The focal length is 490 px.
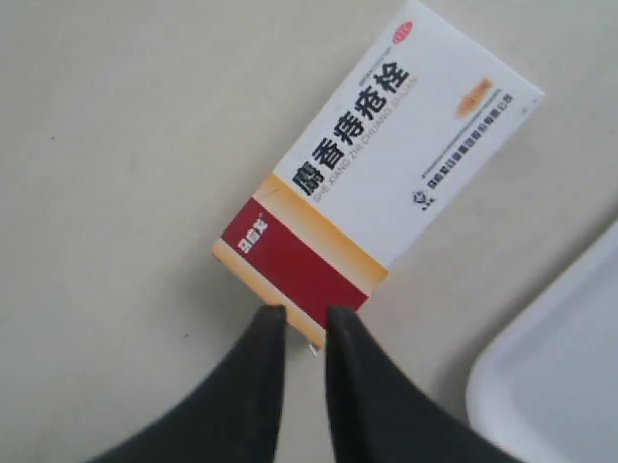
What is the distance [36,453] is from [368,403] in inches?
9.86

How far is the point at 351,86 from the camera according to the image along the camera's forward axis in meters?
0.18

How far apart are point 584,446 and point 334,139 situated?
0.526 ft

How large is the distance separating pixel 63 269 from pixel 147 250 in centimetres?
4.7

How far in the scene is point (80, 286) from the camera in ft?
0.81

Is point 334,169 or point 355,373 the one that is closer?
point 355,373

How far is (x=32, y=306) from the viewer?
0.25m

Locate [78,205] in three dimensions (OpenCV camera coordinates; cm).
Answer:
(-11.4, -1.3, 24.5)

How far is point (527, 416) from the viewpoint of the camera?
0.21 meters

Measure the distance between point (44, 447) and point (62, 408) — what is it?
0.94 inches

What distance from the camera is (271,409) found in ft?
0.30

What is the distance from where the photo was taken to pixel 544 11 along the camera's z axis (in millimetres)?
200

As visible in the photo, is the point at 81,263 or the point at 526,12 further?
the point at 81,263

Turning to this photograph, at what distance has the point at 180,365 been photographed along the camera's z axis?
0.789 ft

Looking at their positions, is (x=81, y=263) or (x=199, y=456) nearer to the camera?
(x=199, y=456)

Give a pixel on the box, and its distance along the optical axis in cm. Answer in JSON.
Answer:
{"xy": [373, 172], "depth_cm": 18.6}

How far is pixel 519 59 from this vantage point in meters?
0.20

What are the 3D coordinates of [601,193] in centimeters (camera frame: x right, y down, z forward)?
(11.7, -1.5, 20.0)
